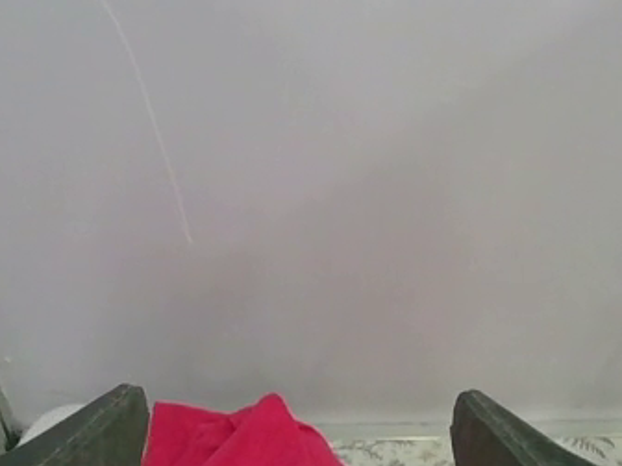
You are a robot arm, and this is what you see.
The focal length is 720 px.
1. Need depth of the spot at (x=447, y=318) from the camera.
27 in
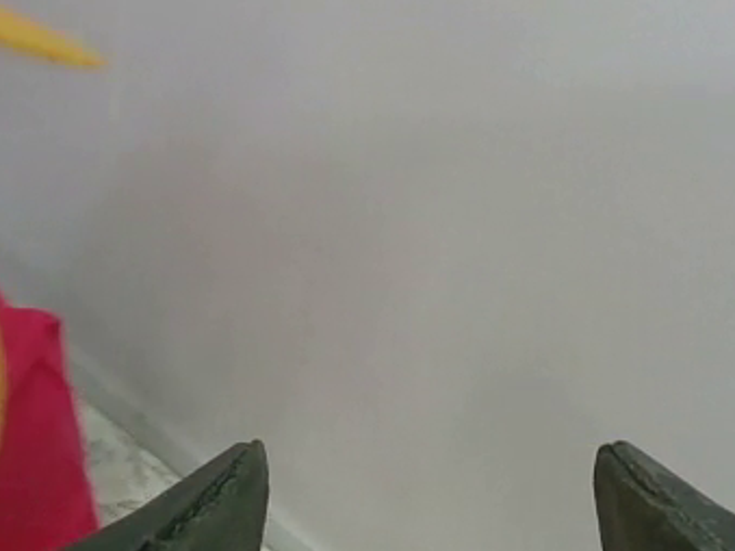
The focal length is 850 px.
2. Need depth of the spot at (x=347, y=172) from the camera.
22 in
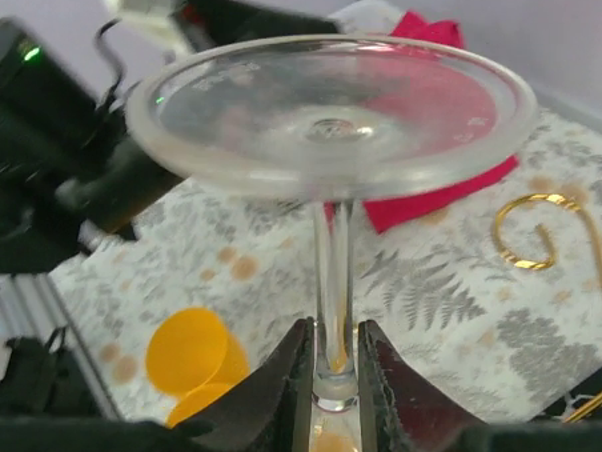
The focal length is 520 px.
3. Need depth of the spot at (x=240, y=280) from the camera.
28 in
